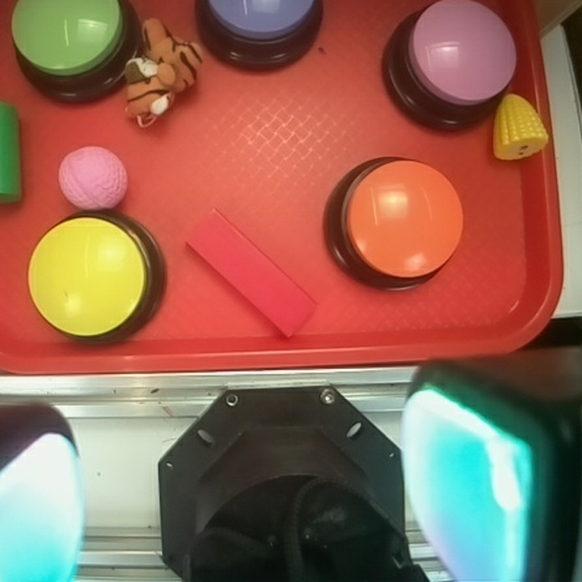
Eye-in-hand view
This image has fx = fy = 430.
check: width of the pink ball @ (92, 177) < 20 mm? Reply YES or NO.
NO
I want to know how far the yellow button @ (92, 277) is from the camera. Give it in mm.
approx. 255 mm
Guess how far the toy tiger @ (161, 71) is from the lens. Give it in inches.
approx. 10.3 in
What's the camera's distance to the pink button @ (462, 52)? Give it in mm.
approx. 275 mm
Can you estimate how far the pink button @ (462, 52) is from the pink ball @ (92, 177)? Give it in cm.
approx. 25.3 cm
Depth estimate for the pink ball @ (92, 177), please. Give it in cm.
approx. 26.0 cm
